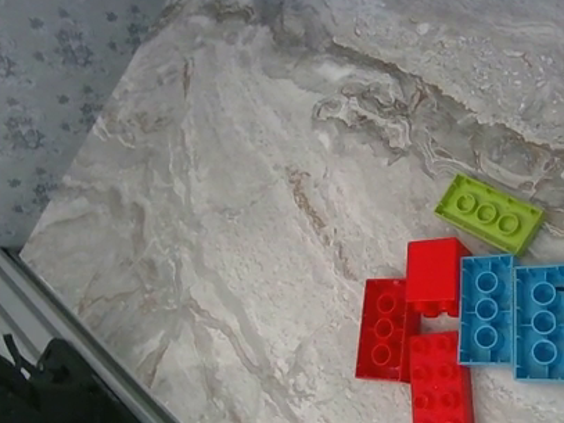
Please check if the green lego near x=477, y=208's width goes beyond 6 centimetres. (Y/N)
N
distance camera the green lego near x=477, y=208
The distance between the lens and the green lego near x=477, y=208 is 34 centimetres.
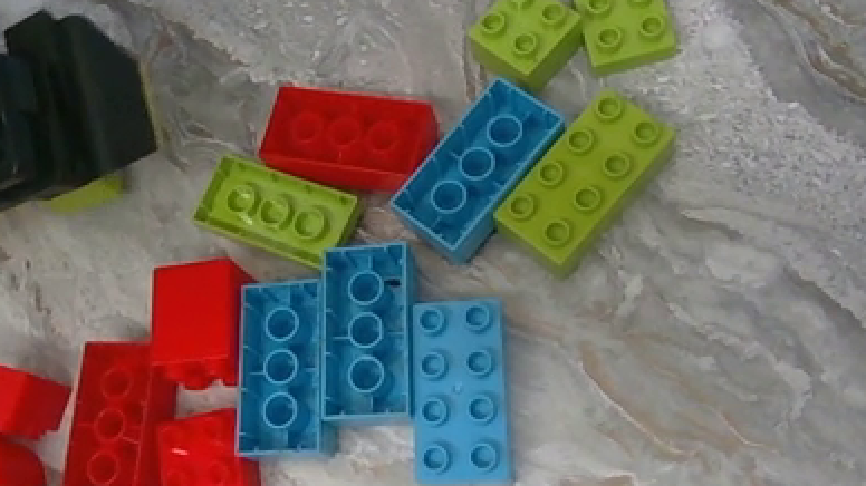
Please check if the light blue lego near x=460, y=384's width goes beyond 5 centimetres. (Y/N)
N
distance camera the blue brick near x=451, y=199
The distance between the lens and the blue brick near x=451, y=199 is 33 centimetres.
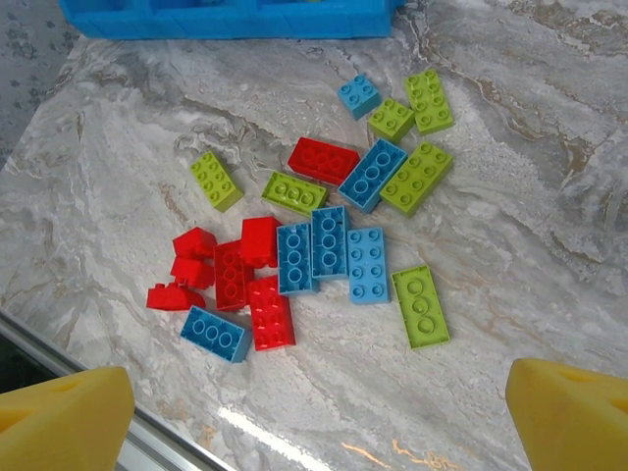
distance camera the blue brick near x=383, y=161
The distance between the lens and the blue brick near x=383, y=161 is 36 centimetres.
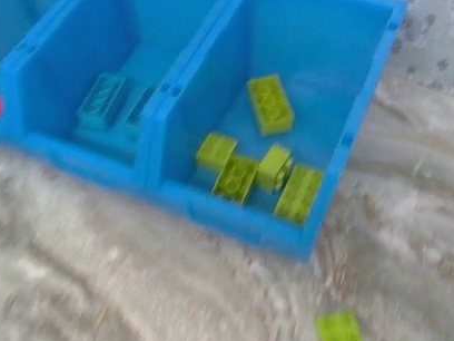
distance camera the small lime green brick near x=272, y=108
The distance between the lens and the small lime green brick near x=272, y=108 is 46 centimetres.
